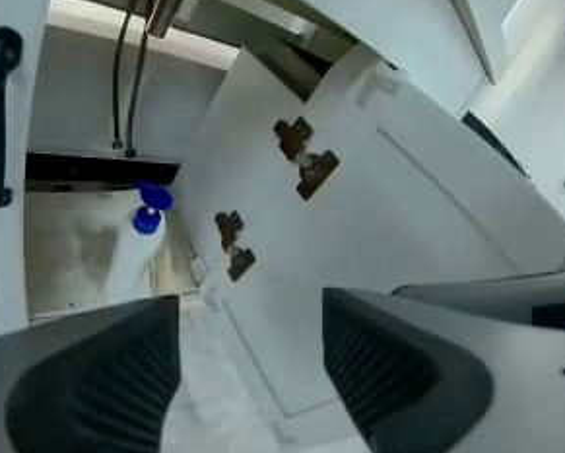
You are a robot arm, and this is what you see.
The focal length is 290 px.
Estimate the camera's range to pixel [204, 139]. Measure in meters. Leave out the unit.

0.488

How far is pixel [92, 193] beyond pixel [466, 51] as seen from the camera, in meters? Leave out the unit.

0.146

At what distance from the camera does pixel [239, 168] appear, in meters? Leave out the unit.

0.427

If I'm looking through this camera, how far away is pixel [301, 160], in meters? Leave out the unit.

0.320

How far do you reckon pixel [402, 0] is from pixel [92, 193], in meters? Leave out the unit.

0.539

